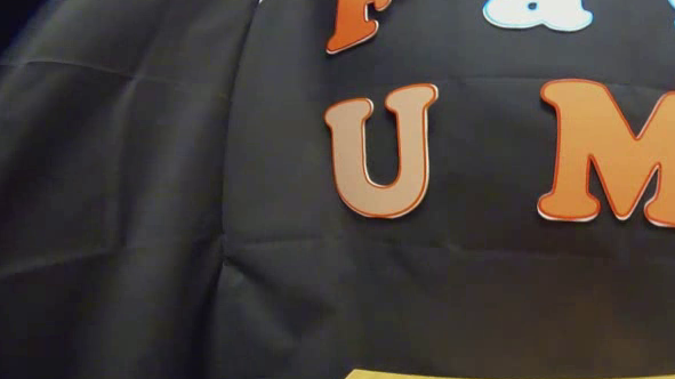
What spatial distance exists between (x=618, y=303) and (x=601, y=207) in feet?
0.758

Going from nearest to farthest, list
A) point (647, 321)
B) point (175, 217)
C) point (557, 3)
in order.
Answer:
point (647, 321)
point (557, 3)
point (175, 217)

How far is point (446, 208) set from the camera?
0.705m

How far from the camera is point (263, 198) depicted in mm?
902

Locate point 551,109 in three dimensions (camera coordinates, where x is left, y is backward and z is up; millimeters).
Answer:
(-389, -609, 197)

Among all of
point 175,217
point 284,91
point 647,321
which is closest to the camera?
point 647,321

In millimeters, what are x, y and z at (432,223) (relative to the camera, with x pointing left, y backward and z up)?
(-191, -717, -77)

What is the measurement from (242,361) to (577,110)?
997 millimetres

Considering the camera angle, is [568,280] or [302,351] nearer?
[568,280]

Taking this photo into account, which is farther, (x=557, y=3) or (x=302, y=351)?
(x=302, y=351)

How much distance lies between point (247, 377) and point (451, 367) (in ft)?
1.737

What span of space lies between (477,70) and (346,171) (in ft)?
1.214

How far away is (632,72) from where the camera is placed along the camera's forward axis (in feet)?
1.734

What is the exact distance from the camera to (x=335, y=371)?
0.818 metres

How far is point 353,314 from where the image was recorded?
2.666 feet

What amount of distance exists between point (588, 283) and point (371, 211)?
486 mm

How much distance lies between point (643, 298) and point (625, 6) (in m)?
0.746

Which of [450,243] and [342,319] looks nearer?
[450,243]

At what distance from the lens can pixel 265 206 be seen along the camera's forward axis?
0.899 meters

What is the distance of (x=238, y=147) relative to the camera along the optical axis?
0.941m

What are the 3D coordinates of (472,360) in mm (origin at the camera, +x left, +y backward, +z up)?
(-274, -669, -420)

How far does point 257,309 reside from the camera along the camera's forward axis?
0.882 m

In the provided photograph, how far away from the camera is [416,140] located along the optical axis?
29.18 inches
